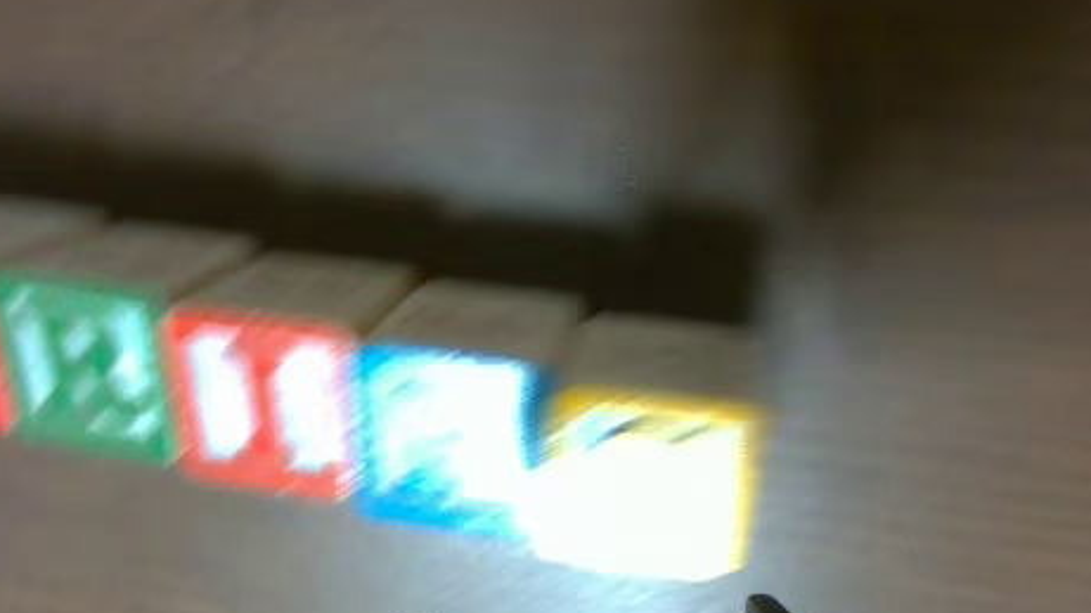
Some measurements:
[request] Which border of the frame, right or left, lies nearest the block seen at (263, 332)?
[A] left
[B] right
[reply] [A] left
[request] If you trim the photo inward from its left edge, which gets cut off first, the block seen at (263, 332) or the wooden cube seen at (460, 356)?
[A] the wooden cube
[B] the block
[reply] [B] the block
